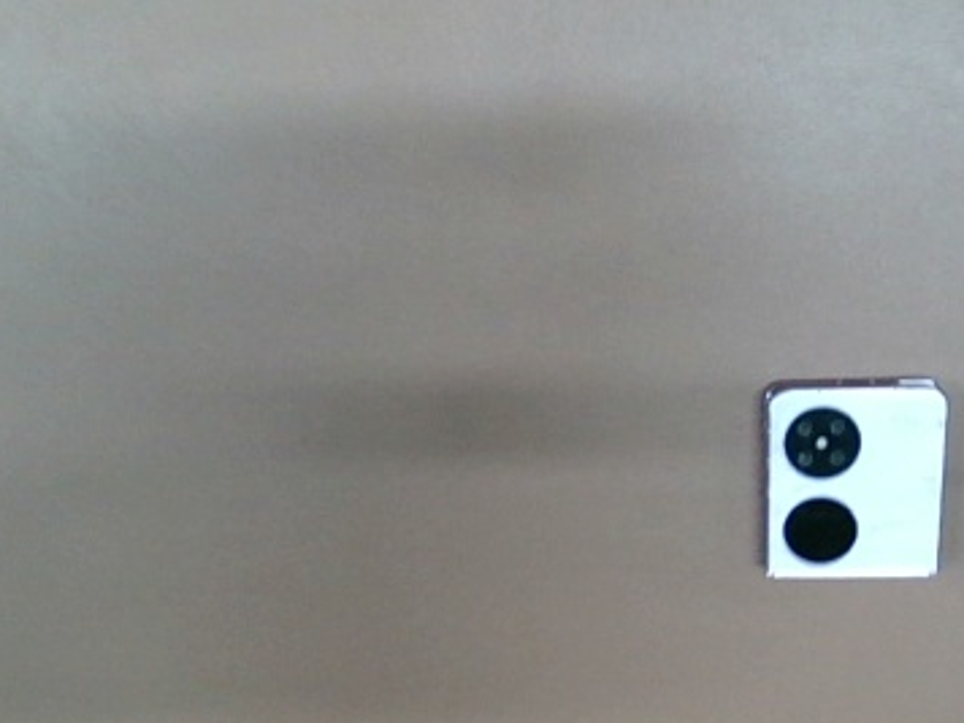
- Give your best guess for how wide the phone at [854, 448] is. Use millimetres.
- 77 mm
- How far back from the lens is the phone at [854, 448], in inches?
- 17.7 in
